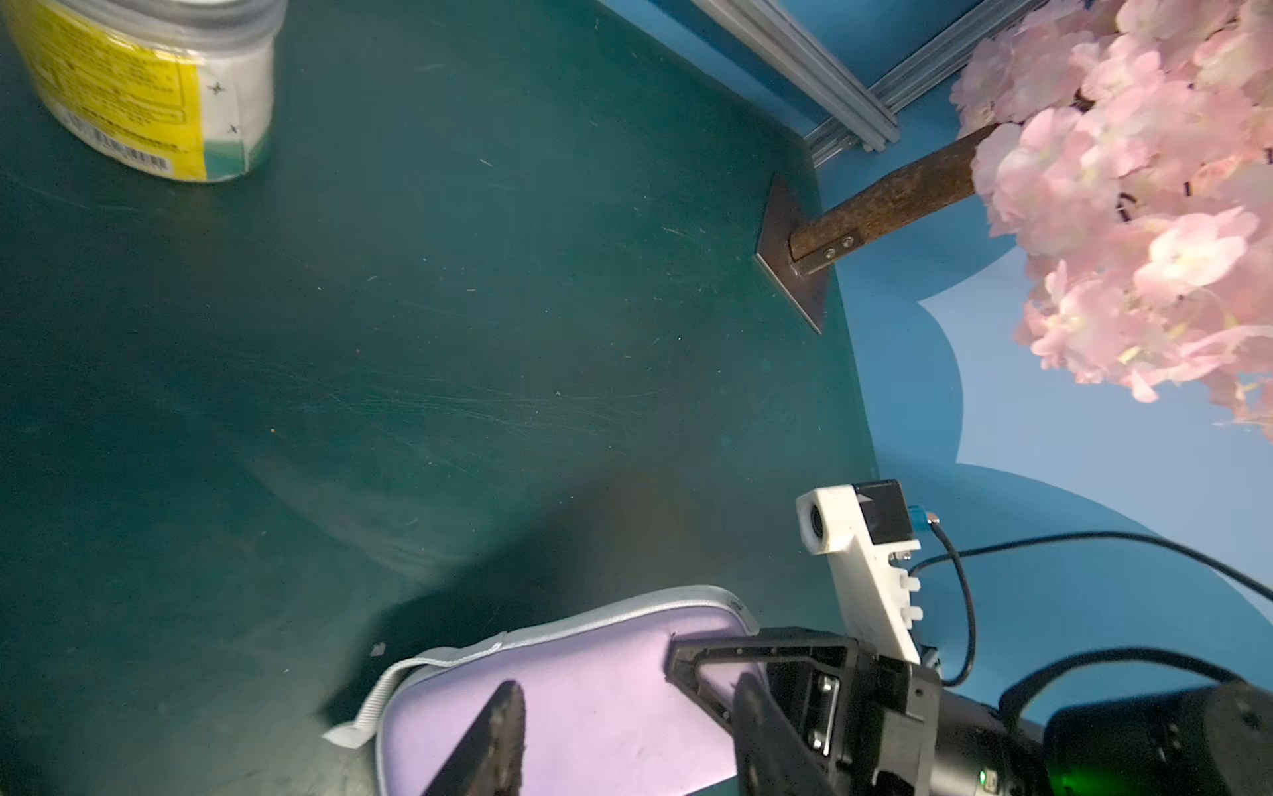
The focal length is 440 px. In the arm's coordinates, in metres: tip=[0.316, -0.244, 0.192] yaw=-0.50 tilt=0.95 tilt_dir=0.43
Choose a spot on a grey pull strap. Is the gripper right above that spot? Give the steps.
Grey pull strap: pixel (359, 718)
Where the gripper would land: (407, 600)
Gap right in the image ≈ -0.016 m
Gap up in the image ≈ -0.046 m
Image right, in the arm's axes = (cos(yaw), sin(yaw)) = (cos(-0.50), sin(-0.50)) = (0.878, -0.479)
Image up, in the arm's axes = (-sin(yaw), cos(yaw)) = (0.479, 0.878)
Move = gap right * image right + gap up * image up = -0.016 * (0.878, -0.479) + (-0.046) * (0.479, 0.878) = (-0.036, -0.033) m
New position = tip + move = (0.316, -0.244) + (-0.036, -0.033) = (0.280, -0.277) m
Length of the move = sqrt((-0.036)^2 + (-0.033)^2) = 0.049 m
Lined up (within 0.02 m)? 0.049 >= 0.02, so no
